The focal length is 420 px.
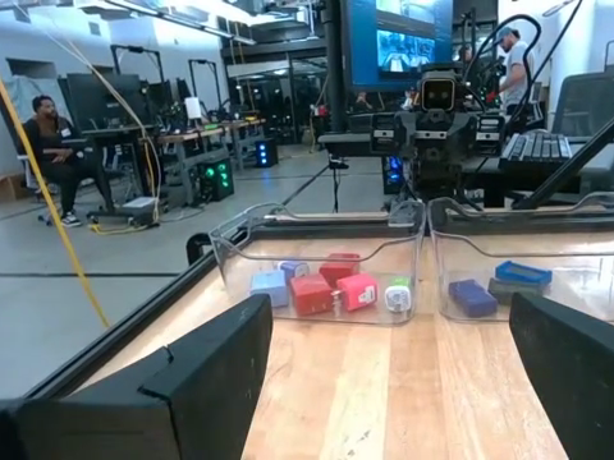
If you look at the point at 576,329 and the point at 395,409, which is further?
the point at 395,409

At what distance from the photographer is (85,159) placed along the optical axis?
4516 mm

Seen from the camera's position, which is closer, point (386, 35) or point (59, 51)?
point (386, 35)

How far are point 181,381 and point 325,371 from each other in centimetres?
35.6

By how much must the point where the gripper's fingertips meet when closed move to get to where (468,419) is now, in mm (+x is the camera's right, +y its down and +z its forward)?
(106, 131, 206)

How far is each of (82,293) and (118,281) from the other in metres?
0.229

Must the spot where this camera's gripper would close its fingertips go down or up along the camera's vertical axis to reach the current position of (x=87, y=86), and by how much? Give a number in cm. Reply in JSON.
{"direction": "up", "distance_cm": 145.6}

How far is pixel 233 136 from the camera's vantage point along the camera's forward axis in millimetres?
5907

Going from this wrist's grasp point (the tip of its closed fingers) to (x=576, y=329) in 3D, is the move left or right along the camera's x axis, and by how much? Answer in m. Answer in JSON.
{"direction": "right", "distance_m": 0.030}

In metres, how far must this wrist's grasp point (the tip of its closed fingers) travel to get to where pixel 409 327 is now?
0.367

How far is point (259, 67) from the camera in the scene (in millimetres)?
5811

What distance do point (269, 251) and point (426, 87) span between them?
1.247ft

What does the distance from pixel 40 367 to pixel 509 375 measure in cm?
232.1

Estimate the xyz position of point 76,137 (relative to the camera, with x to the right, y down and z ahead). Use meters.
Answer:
(-2.303, -0.933, 4.421)

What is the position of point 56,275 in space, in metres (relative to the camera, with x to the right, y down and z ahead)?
(-1.855, 0.341, 3.291)

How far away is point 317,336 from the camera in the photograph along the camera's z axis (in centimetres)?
46.0

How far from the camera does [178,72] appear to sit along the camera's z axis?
5.883m

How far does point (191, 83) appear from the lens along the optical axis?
19.182ft

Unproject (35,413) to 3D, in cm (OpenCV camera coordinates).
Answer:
(-2.5, 1.7, 4.0)

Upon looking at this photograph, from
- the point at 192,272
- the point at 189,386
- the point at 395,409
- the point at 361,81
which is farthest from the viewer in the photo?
the point at 361,81

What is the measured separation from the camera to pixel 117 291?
9.467 feet

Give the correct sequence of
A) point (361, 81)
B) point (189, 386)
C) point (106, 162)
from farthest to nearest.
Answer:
point (106, 162), point (361, 81), point (189, 386)

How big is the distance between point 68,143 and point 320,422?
4.811 meters

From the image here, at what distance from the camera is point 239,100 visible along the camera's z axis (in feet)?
19.624

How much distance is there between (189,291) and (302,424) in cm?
33.2

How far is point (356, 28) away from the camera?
3.658 ft

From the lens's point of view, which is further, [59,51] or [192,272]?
[59,51]
